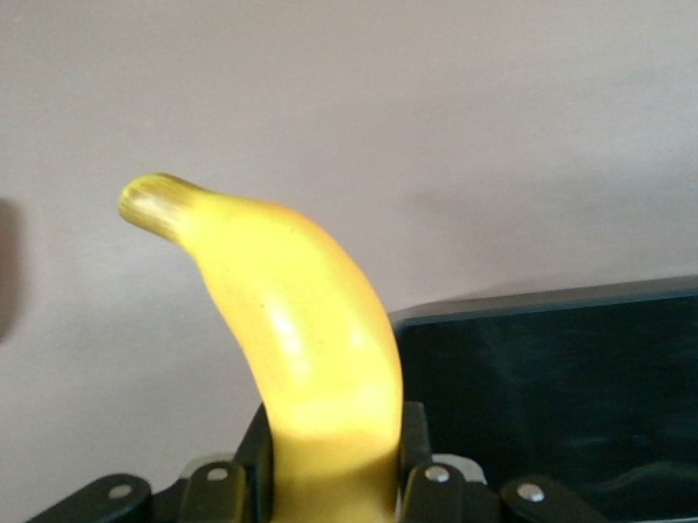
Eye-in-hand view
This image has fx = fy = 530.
### Depth comparison between the surface at (x=187, y=151) and the banana @ (x=307, y=367): which is farther?
surface at (x=187, y=151)

### Between the surface at (x=70, y=500) and the banana @ (x=307, y=367), how far is it in centimeters?
5.6

### Distance of the surface at (x=653, y=156) from the lens in centimeters?
34.8

### Tell me which of the surface at (x=23, y=397) and the surface at (x=314, y=442) sits nearer to the lens.
surface at (x=314, y=442)

### Which is further into the scene, the surface at (x=70, y=500) or the surface at (x=358, y=368)?
surface at (x=358, y=368)

### How far is it from the surface at (x=654, y=264) over to the surface at (x=653, y=156) in centimeters?
7.4

### I want to know how far the surface at (x=314, y=442) is from the surface at (x=187, y=151). I need it in centimeters.
30.7

